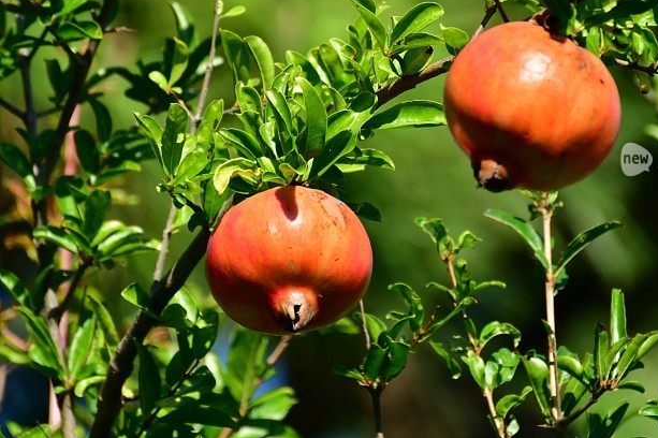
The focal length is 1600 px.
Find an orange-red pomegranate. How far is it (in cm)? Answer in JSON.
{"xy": [530, 108], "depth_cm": 67.1}
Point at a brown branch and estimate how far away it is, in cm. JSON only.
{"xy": [193, 120], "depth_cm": 81.1}
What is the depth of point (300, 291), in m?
0.695
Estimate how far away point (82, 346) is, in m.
0.887
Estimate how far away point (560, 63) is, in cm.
67.8
